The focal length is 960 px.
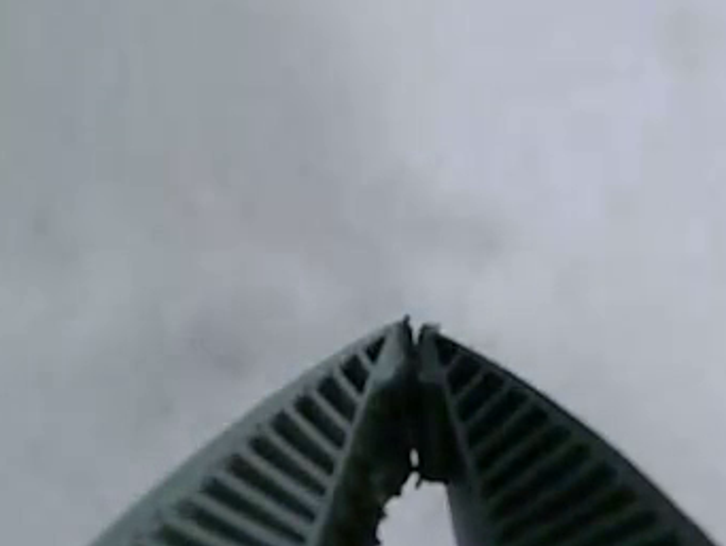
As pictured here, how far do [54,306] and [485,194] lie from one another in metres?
0.061

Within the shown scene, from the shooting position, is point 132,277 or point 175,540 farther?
point 132,277

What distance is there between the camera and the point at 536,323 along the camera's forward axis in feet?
0.465

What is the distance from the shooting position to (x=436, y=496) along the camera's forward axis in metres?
0.142

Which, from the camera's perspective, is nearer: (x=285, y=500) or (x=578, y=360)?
(x=285, y=500)

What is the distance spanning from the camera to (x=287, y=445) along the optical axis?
0.107m

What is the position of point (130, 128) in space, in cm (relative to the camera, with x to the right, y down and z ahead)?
(-3.2, -2.0, 13.4)

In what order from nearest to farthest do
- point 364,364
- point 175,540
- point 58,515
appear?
point 175,540, point 364,364, point 58,515

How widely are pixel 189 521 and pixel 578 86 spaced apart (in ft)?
0.262

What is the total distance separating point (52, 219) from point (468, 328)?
60 mm

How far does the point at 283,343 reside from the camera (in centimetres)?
14.0

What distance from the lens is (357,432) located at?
10.8 cm

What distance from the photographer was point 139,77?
13.3 centimetres

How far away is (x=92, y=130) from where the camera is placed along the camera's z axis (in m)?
0.134

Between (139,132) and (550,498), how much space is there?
74 millimetres

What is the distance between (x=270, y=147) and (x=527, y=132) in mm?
37

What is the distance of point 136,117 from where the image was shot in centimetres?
13.4

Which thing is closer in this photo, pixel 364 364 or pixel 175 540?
pixel 175 540

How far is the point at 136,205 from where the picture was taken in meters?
0.136

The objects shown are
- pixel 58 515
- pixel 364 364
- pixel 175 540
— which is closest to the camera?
pixel 175 540

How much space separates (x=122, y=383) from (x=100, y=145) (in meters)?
0.033

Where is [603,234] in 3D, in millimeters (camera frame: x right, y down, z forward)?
(36, -6, 141)

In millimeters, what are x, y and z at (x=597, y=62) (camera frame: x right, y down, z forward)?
(34, -30, 136)
